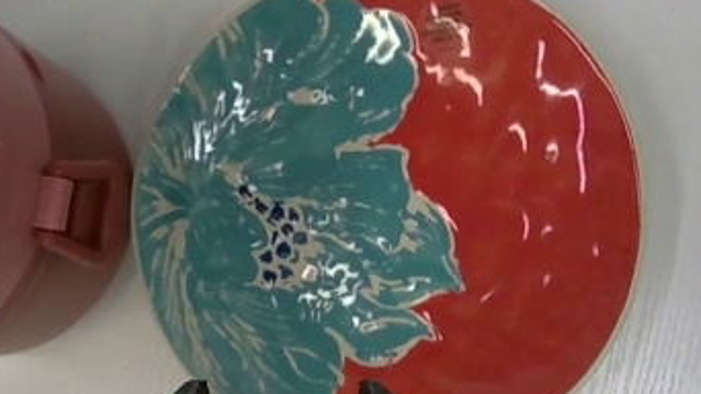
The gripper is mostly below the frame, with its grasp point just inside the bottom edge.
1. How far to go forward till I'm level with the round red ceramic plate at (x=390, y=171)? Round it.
approx. 0.18 metres
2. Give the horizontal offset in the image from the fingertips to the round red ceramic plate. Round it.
right 0.04 metres
